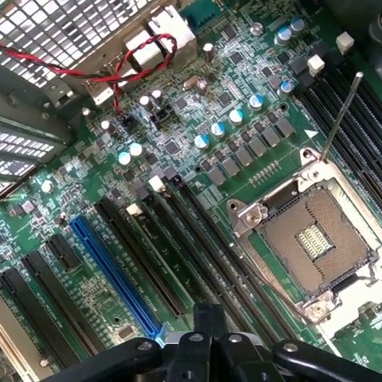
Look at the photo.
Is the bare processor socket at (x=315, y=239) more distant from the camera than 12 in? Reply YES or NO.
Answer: NO.
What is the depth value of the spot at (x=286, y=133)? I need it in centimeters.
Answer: 19.3 cm.
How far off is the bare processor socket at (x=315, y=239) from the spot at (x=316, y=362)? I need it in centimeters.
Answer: 12.4 cm.
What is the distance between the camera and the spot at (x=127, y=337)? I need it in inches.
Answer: 8.2 in.
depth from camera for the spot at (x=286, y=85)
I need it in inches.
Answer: 7.6 in.
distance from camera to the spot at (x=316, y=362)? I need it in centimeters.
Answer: 8.5 cm.
